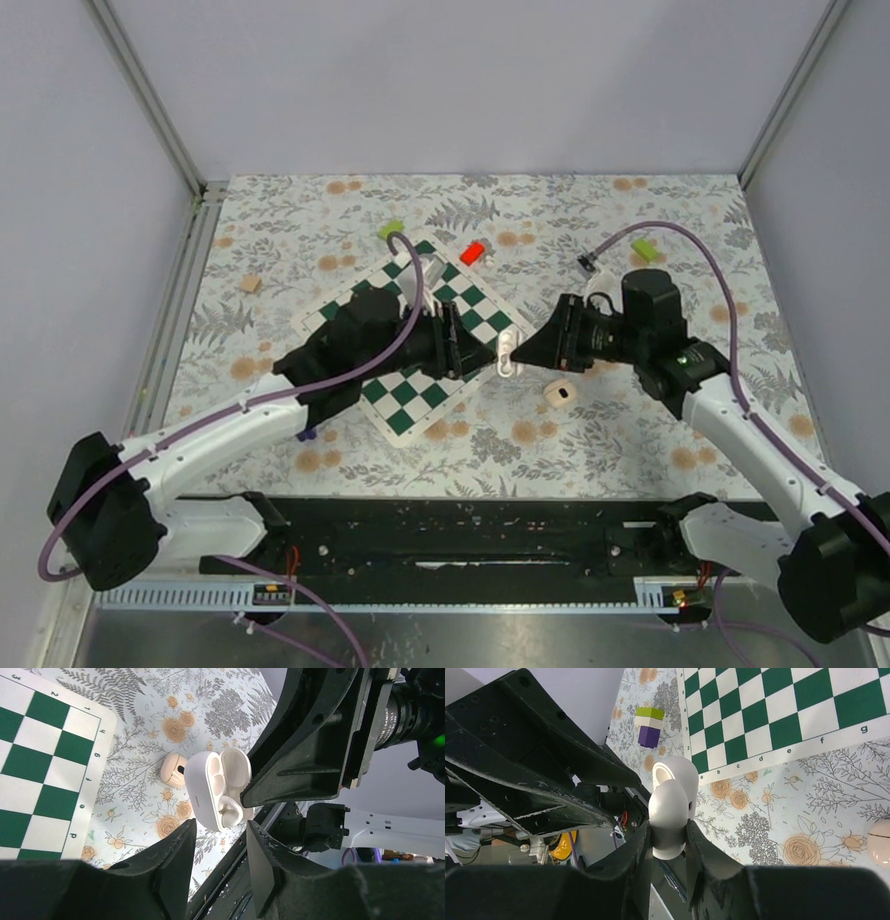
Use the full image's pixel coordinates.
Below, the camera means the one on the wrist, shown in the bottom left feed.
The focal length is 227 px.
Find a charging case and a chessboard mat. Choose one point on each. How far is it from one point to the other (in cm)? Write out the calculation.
Charging case: pixel (217, 786), depth: about 16.6 cm
Chessboard mat: pixel (37, 757), depth: about 26.2 cm
Difference across the image: about 21.8 cm
Depth difference = 26.2 - 16.6 = 9.6 cm
Straight-line distance = sqrt(difference across the image^2 + depth difference^2) = sqrt(21.8^2 + 9.6^2) = 23.8 cm
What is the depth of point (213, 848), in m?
0.402
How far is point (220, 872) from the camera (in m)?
0.406
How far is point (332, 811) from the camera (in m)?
0.424
